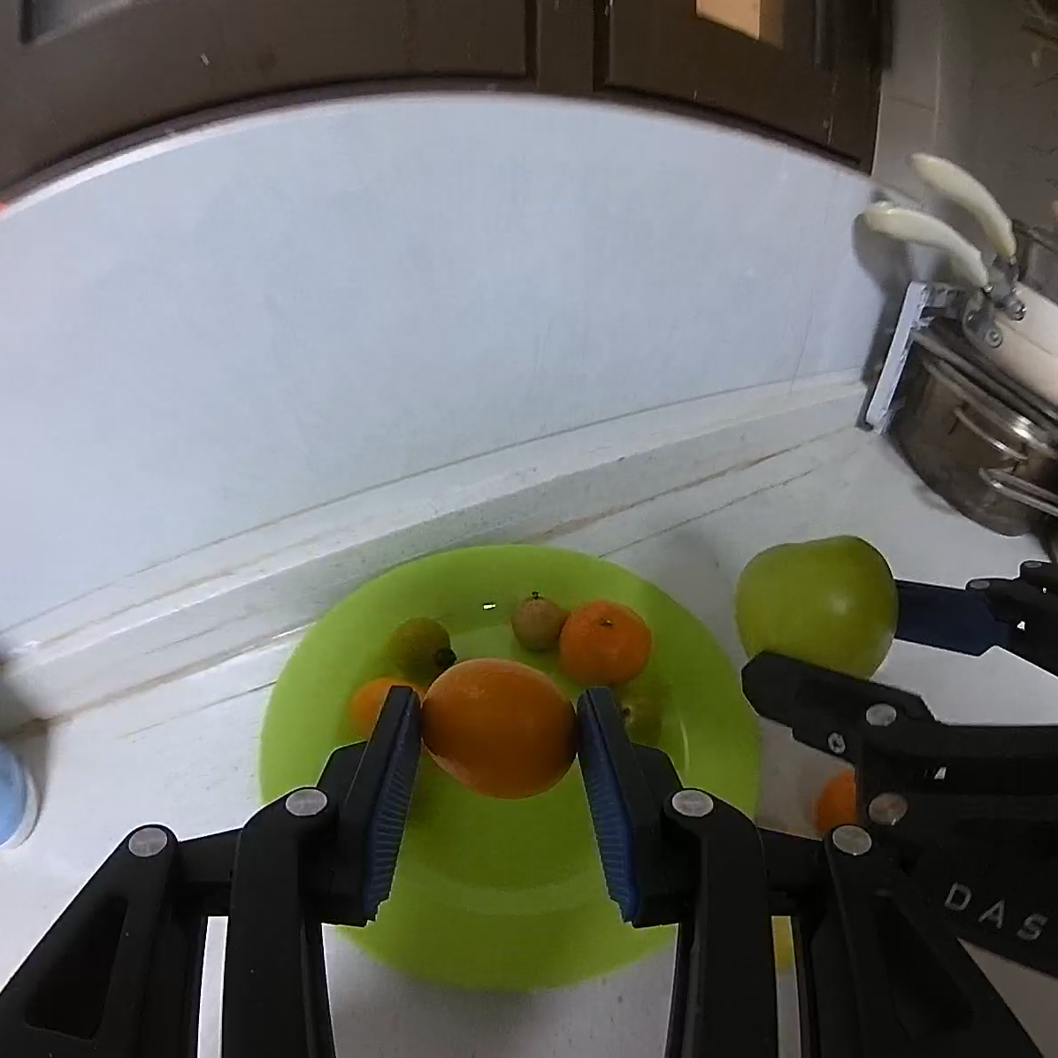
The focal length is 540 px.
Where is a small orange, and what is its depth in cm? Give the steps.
Pixel: (604, 643)
Endpoints: (558, 644), (651, 641)
Apparent span = sqrt((651 - 558)**2 + (644 - 641)**2) = 93 px
Physical span ~ 4.2 cm
Distance from the camera = focal length * physical span / apparent span = 540 * 4.2 / 93 = 24.4 cm
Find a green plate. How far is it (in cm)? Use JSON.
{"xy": [496, 899], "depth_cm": 18.2}
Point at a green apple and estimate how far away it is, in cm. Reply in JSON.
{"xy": [821, 603], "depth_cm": 11.8}
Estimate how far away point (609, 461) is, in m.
0.320
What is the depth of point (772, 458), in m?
0.402
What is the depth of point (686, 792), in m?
0.075
